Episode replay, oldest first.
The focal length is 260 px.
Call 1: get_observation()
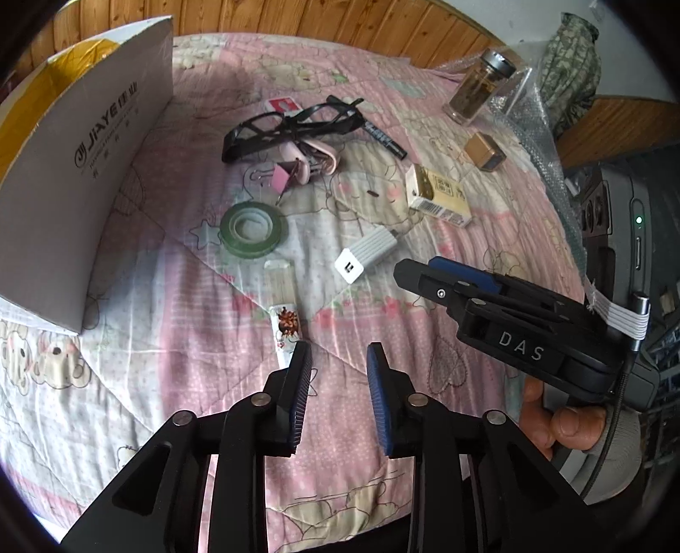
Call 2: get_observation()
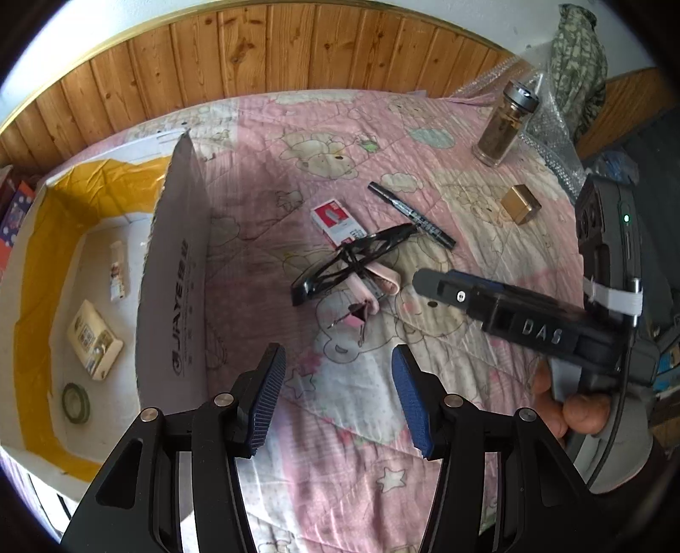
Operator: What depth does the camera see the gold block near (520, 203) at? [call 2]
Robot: 32.6 cm
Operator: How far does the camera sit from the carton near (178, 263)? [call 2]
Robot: 16.7 cm
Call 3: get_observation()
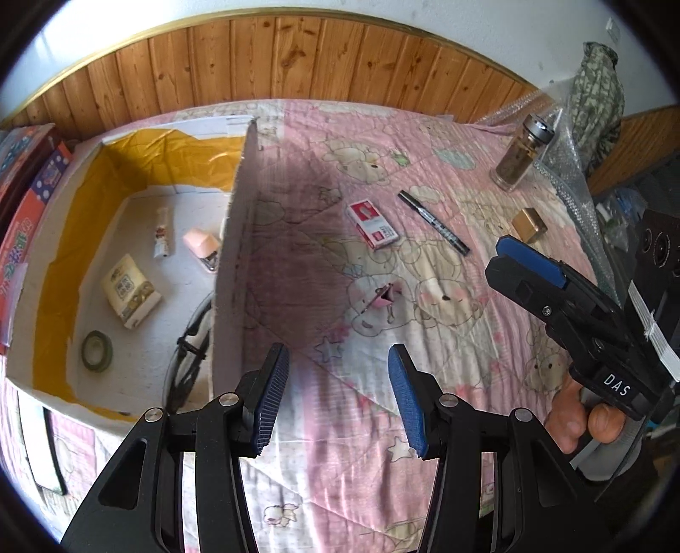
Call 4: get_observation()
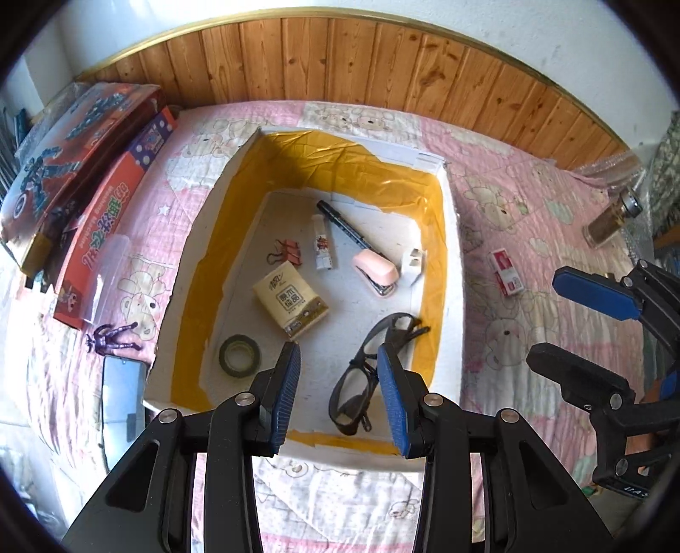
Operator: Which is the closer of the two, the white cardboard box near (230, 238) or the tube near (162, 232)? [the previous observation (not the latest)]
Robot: the white cardboard box
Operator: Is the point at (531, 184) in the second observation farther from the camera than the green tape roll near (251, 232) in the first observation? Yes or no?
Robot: yes
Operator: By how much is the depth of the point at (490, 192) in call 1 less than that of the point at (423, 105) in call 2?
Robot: 15.2 cm
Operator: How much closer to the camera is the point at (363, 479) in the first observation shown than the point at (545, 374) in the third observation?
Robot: 12.5 cm
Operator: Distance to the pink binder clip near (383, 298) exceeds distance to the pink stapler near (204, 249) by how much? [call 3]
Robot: 4.9 cm
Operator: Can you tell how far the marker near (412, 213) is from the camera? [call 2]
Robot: 30.7 cm
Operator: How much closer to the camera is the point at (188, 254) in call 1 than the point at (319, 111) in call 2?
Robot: 23.7 cm
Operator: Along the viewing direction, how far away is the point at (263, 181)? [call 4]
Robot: 31.7 cm
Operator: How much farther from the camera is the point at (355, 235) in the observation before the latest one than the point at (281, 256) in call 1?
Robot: 13.1 cm
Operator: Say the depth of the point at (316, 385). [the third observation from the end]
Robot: 21.8 cm
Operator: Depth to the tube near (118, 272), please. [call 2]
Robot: 22.4 cm
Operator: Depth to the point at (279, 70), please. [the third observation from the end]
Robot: 39.5 cm
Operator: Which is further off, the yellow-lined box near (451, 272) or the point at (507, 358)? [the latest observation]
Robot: the point at (507, 358)
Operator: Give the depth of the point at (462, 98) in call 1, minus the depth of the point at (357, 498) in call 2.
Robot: 20.1 cm
